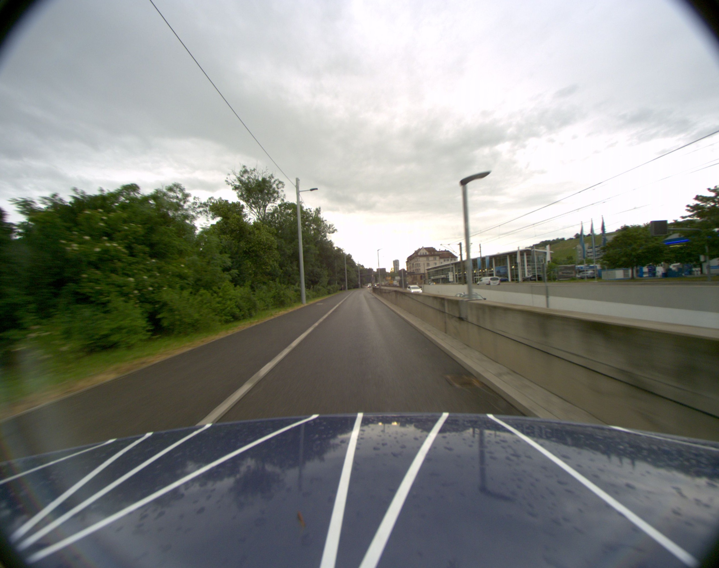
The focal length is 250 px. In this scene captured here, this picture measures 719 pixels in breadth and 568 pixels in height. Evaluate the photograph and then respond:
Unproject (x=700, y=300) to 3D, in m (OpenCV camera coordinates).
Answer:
(11.62, 0.47, 8.65)

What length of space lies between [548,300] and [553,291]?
72 cm

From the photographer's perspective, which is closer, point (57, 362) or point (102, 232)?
point (57, 362)

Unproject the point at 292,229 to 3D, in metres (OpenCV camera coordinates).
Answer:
(-10.74, -8.97, 39.65)

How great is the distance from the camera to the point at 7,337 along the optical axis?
6.46 metres

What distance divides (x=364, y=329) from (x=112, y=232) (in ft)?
34.3

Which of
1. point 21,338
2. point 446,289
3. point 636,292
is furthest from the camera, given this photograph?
point 446,289

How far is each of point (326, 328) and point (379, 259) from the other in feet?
73.1

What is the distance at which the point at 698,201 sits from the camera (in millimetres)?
27553

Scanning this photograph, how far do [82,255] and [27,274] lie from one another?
4.28 ft

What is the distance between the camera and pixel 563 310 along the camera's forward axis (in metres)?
14.5

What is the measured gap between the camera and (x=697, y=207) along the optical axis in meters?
26.9

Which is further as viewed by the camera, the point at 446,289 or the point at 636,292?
the point at 446,289

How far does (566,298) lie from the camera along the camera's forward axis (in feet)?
47.0

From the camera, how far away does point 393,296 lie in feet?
59.3

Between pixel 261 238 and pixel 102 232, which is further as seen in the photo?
pixel 261 238

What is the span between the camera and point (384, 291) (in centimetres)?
2501

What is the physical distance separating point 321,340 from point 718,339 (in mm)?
12902

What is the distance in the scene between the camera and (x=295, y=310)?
16883 millimetres

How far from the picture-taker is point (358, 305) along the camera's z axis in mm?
20118

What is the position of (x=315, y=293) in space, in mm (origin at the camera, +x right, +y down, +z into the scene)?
(-6068, 870, 33896)

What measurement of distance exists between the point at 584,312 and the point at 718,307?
503 centimetres

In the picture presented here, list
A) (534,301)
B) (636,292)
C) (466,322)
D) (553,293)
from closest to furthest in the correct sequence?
1. (466,322)
2. (636,292)
3. (553,293)
4. (534,301)
